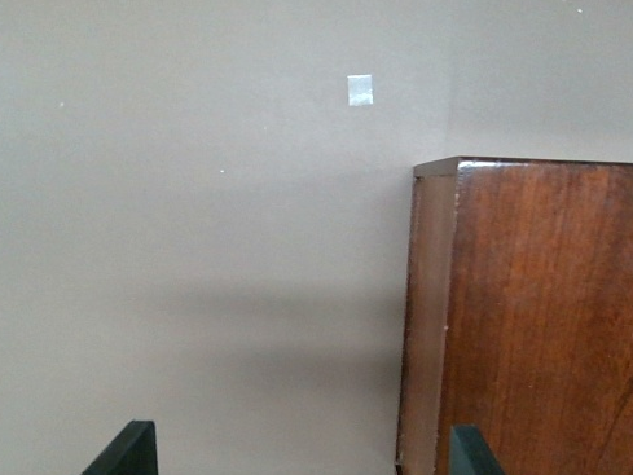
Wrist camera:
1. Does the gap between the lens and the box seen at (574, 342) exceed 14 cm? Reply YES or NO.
YES
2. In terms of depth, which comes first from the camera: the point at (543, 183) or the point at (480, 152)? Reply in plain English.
It looks like the point at (543, 183) is nearer.
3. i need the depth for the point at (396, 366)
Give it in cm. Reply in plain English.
That's 55.3 cm.
